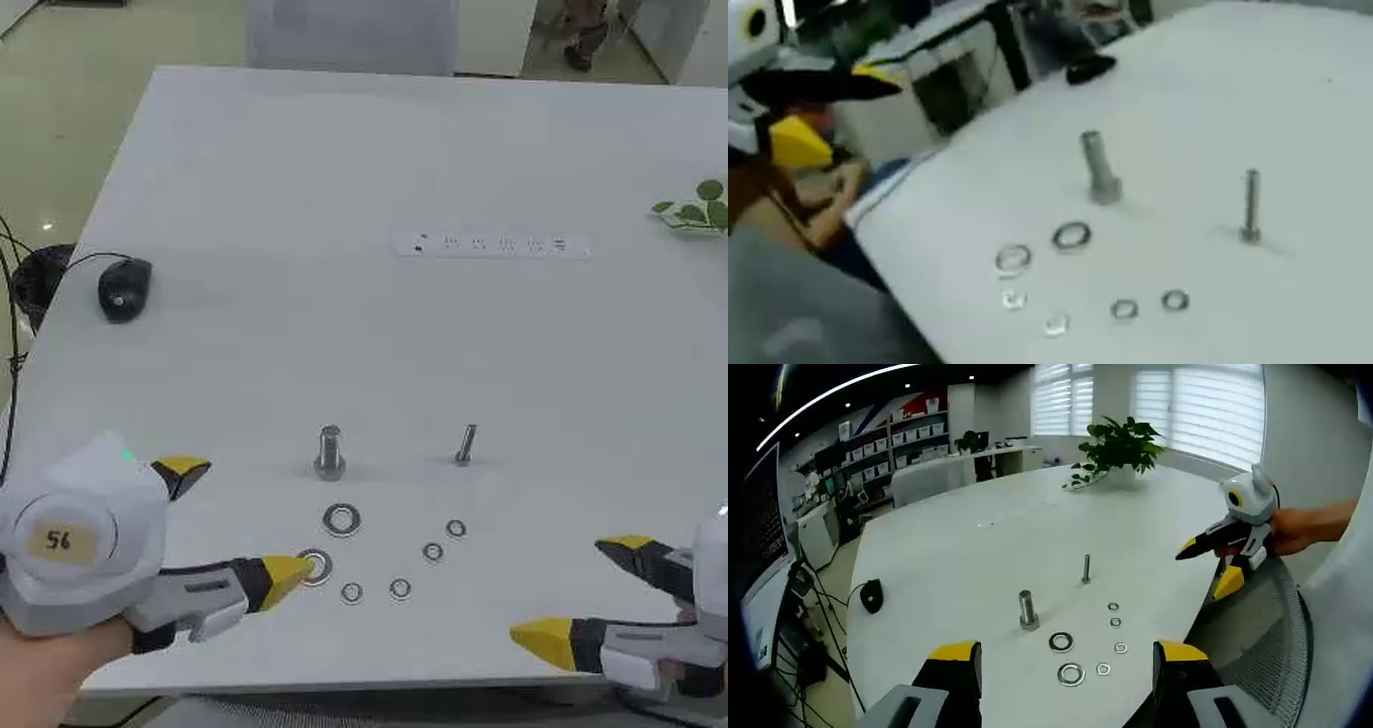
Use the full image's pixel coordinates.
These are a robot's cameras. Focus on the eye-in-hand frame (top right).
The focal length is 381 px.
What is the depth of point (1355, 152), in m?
0.309
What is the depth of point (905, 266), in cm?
36.5
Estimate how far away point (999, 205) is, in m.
0.405
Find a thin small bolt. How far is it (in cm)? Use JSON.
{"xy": [1250, 210], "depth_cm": 26.3}
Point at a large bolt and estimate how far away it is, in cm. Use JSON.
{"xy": [1097, 165], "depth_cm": 33.6}
